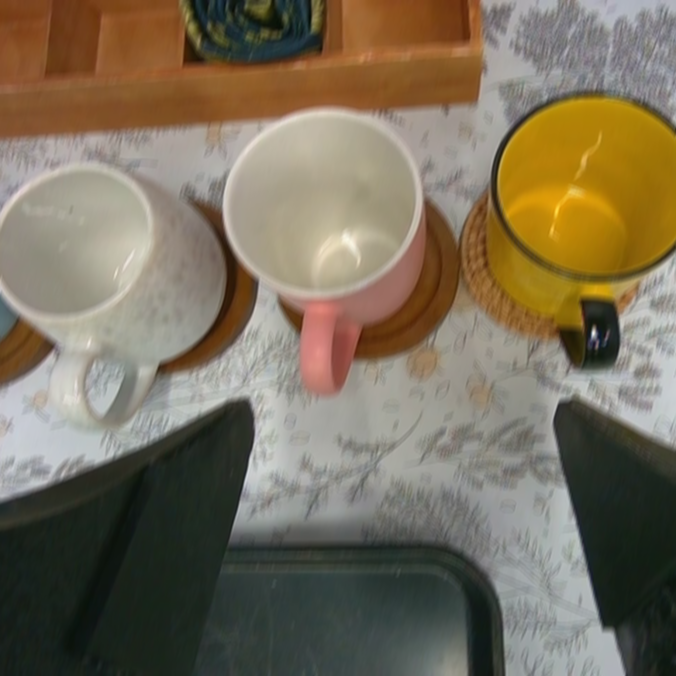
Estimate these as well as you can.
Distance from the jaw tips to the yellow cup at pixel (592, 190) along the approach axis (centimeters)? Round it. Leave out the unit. 18
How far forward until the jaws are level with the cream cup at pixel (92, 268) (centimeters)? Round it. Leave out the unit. 15
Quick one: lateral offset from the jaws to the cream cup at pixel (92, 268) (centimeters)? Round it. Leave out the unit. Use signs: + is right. -18
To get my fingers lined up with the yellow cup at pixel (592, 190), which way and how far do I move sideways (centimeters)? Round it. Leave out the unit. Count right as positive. 10
